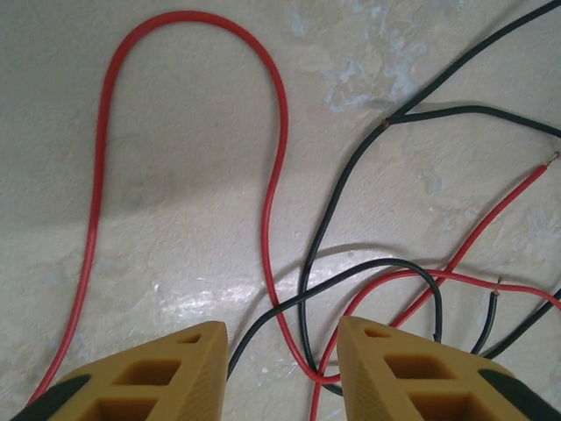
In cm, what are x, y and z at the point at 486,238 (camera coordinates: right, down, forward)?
(10.7, 1.5, 17.3)

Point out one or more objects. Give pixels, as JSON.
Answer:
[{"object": "red cable", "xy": [266, 228]}]

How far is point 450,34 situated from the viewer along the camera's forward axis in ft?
0.46

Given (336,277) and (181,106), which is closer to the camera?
(181,106)

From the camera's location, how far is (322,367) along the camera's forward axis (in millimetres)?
166

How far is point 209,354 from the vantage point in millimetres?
76

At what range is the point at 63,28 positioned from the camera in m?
0.11

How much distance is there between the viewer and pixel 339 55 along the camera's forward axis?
13.3 centimetres

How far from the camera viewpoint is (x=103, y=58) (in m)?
0.12

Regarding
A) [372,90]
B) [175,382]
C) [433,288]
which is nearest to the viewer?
[175,382]

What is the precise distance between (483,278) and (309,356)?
0.10 m

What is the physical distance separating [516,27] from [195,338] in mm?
175

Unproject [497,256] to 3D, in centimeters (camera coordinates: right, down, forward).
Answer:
(11.6, 2.5, 17.8)

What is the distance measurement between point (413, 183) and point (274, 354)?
0.10m

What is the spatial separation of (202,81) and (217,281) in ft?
0.27

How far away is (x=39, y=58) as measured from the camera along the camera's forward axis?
112mm

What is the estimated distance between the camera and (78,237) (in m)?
0.13

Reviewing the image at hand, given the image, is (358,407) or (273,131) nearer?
(358,407)
